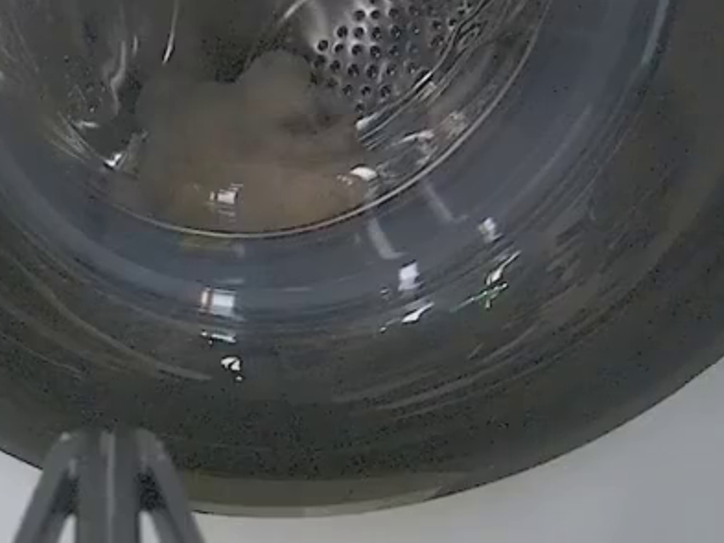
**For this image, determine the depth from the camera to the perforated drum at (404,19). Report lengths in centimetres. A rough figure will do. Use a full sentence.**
Along the camera's viewing axis, the perforated drum at (404,19) is 45 centimeters out.

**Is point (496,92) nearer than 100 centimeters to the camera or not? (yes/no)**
Yes.

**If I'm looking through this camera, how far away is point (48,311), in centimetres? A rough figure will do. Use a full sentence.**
Point (48,311) is at a depth of 43 centimeters.

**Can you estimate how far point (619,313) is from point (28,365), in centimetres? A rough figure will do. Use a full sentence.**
The straight-line distance between point (28,365) and point (619,313) is 28 centimeters.

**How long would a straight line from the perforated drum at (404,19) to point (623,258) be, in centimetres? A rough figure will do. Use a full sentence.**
The estimated distance from point (623,258) to the perforated drum at (404,19) is 15 centimeters.

